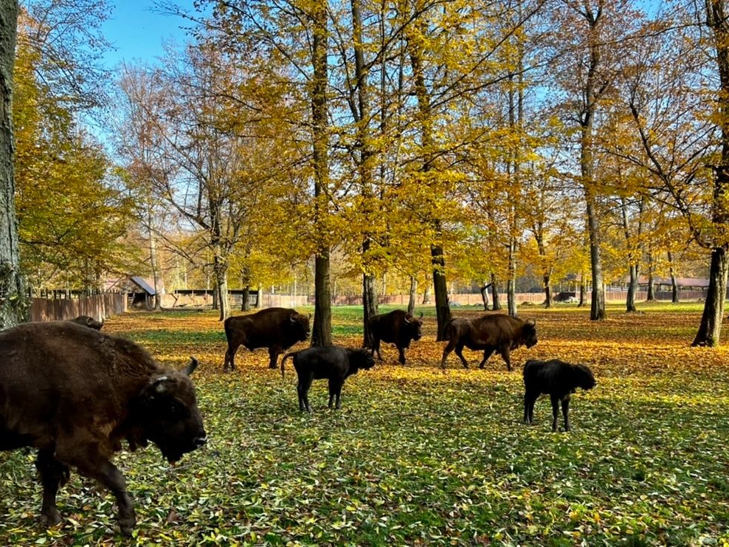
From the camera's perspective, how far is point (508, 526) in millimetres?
4572

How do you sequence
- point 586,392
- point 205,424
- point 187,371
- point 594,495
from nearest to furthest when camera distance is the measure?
point 187,371, point 594,495, point 205,424, point 586,392

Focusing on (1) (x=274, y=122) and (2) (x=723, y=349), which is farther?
(2) (x=723, y=349)

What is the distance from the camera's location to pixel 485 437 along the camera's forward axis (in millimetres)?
7411

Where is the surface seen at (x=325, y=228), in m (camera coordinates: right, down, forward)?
(-1.03, -1.17, 13.00)

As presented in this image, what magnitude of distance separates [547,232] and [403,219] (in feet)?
57.0

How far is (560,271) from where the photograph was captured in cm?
3646

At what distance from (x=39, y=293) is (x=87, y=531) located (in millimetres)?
36330

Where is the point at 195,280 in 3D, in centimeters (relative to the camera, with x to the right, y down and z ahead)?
(-2634, 103, 7732)

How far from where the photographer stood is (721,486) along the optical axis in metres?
5.69

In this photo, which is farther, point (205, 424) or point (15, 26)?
point (205, 424)

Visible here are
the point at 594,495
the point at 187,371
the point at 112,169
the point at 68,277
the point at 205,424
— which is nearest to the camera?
the point at 187,371

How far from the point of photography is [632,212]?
31.3 meters

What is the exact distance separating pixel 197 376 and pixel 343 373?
5.20m

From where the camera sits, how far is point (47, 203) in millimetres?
16038

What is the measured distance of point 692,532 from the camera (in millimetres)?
4566

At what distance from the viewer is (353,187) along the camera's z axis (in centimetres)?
1342

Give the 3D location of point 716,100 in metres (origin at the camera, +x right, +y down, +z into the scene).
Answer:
(9.64, -4.73, 13.96)

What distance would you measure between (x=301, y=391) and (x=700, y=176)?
13.7 metres

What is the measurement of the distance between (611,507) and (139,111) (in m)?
34.4

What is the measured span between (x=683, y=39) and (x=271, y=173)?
13.1 meters

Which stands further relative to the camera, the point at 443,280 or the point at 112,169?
the point at 112,169

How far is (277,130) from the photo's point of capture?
13.4 meters
